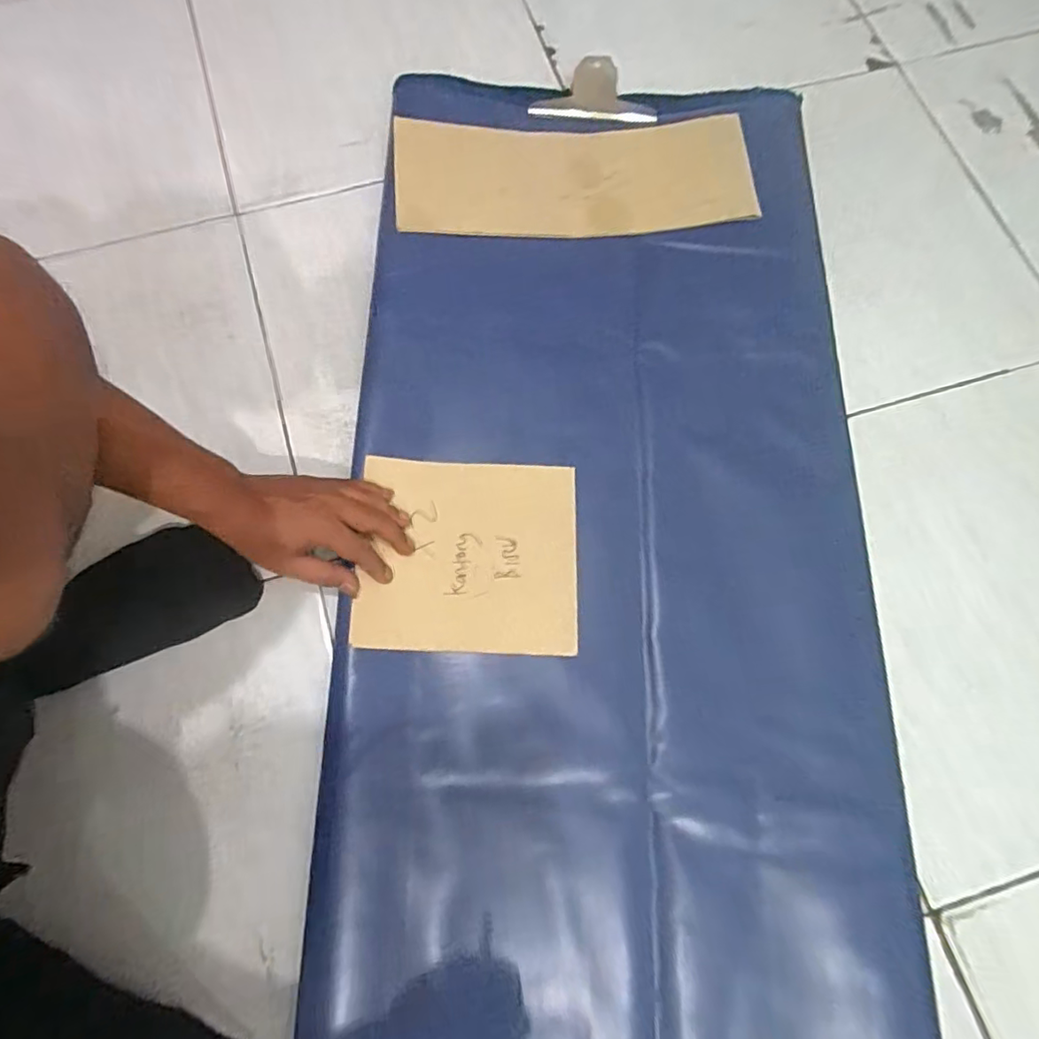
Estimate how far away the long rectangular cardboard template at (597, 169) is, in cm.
61.5
